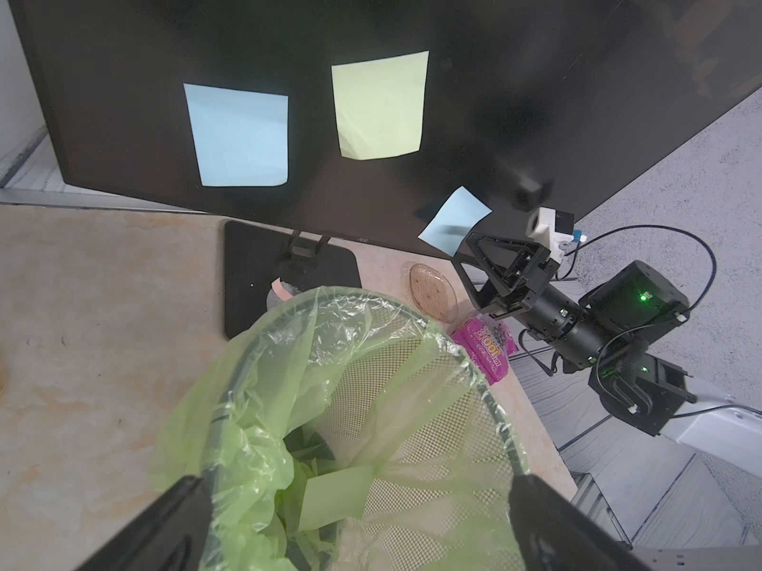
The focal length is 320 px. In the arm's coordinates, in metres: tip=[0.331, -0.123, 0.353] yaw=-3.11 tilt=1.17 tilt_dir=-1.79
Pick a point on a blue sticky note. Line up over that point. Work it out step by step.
Blue sticky note: at (238, 122)
Where the gripper would land: (254, 504)
Offset right in the image ≈ -0.062 m
Offset up in the image ≈ 0.244 m
Image right, in the arm's axes = (cos(yaw), sin(yaw)) = (cos(-3.11), sin(-3.11)) = (-1.000, -0.032)
Image up, in the arm's axes = (-sin(yaw), cos(yaw)) = (0.032, -1.000)
Move = offset right × image right + offset up × image up = -0.062 × (-1.000, -0.032) + 0.244 × (0.032, -1.000) = (0.070, -0.242) m
Goal = tip + move = (0.331, -0.123) + (0.070, -0.242) = (0.401, -0.365) m
Distance to move = √(0.070² + (-0.242)²) = 0.252 m
Lined up to begin with (within 0.02 m)? 0.252 ≥ 0.02, so no
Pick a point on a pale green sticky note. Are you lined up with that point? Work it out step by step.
Pale green sticky note: at (378, 90)
Where the gripper would land: (254, 504)
Offset right in the image ≈ 0.027 m
Offset up in the image ≈ 0.257 m
Image right, in the arm's axes = (cos(yaw), sin(yaw)) = (cos(-3.11), sin(-3.11)) = (-1.000, -0.032)
Image up, in the arm's axes = (-sin(yaw), cos(yaw)) = (0.032, -1.000)
Move = offset right × image right + offset up × image up = 0.027 × (-1.000, -0.032) + 0.257 × (0.032, -1.000) = (-0.019, -0.258) m
Goal = tip + move = (0.331, -0.123) + (-0.019, -0.258) = (0.312, -0.381) m
Distance to move = √((-0.019)² + (-0.258)²) = 0.259 m
Lined up (within 0.02 m)? 0.259 ≥ 0.02, so no
